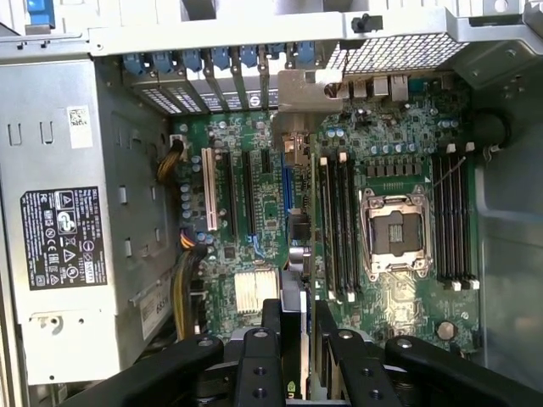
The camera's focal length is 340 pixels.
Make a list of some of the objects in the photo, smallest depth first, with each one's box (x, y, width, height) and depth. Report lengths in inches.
black yellow cable bundle: [171, 232, 36, 108], 11.2 in
black yellow cable bundle: [157, 140, 27, 44], 11.4 in
black memory slot: [221, 152, 17, 86], 13.9 in
black memory slot: [328, 159, 16, 135], 13.9 in
black memory slot: [242, 151, 14, 85], 14.0 in
black memory slot: [347, 159, 14, 132], 14.0 in
black memory slot: [338, 162, 16, 130], 14.2 in
black memory slot: [319, 164, 19, 129], 14.2 in
black memory slot: [451, 155, 14, 125], 14.2 in
black memory slot: [433, 156, 15, 125], 14.3 in
black memory slot: [459, 162, 14, 115], 14.3 in
black memory slot: [448, 155, 14, 125], 14.3 in
black memory slot: [442, 156, 14, 124], 14.3 in

